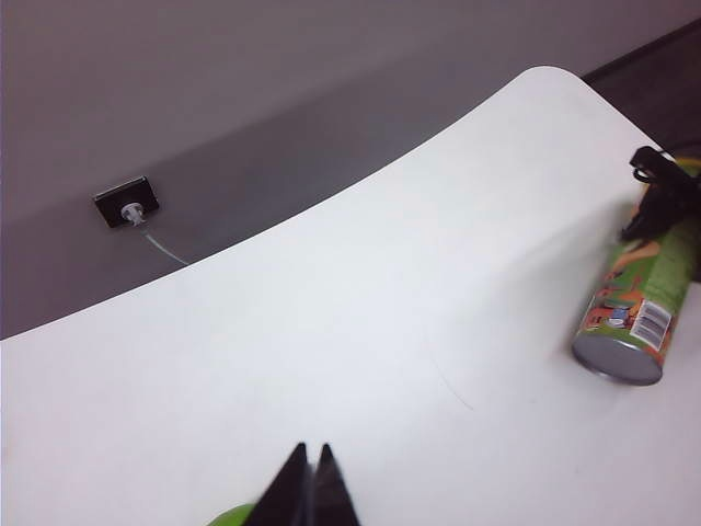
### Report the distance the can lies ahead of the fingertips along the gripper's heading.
About 23.8 cm.

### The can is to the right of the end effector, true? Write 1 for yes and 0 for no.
1

